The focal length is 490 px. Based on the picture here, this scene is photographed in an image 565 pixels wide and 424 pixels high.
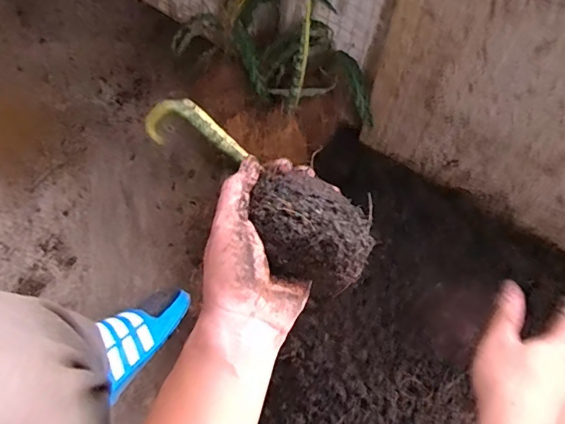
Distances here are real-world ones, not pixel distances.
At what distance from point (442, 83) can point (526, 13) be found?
0.155 m

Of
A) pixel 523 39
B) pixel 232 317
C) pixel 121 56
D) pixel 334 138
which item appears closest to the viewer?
pixel 232 317

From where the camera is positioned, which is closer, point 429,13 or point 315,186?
point 315,186

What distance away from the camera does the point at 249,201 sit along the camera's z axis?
322 mm

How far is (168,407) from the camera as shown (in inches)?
12.46

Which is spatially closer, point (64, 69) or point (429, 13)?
point (429, 13)

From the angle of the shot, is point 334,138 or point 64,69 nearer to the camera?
point 334,138

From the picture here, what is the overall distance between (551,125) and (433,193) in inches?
9.44

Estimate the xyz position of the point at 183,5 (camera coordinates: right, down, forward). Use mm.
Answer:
(-184, -393, 914)

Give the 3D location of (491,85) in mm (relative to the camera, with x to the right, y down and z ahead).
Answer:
(279, -169, 612)

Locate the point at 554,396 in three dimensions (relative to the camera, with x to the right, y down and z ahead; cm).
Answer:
(18.5, 12.3, 32.2)

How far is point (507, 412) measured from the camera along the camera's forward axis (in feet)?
1.020

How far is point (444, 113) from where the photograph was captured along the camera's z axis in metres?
0.690

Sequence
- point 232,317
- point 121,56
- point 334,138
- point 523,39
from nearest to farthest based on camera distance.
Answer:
point 232,317, point 523,39, point 334,138, point 121,56

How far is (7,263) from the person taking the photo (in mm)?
812

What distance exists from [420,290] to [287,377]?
24.1 cm

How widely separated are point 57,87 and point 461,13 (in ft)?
2.394

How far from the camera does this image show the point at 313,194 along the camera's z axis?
310mm

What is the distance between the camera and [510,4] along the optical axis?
0.523 m

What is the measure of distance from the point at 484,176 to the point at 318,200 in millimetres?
519

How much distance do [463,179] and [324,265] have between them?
54.0cm

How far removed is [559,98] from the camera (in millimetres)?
568

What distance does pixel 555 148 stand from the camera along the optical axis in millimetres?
621
